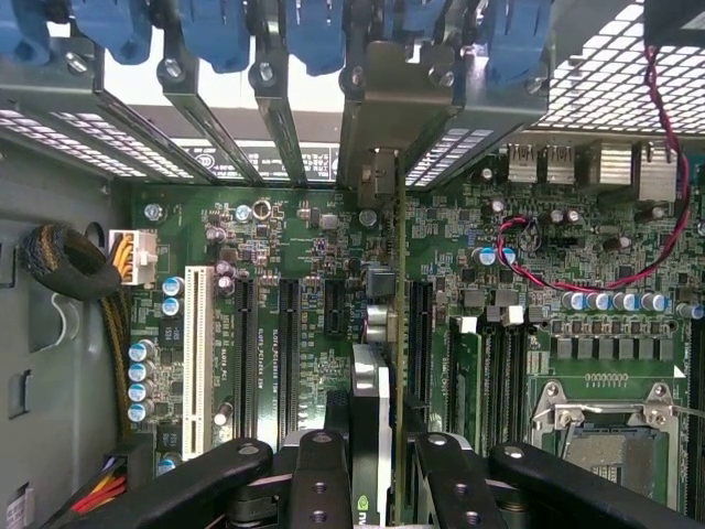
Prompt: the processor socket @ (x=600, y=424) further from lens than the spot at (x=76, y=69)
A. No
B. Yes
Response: B

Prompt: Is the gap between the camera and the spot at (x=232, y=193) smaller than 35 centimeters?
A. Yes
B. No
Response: A

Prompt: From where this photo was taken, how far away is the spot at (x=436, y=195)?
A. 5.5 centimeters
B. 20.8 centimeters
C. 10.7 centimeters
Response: B

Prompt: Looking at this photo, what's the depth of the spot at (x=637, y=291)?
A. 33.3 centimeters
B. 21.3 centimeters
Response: B

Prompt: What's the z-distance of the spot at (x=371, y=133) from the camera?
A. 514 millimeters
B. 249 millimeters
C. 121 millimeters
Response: C

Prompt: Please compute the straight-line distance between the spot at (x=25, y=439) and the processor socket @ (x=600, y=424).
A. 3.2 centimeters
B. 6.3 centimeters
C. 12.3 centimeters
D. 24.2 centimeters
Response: D

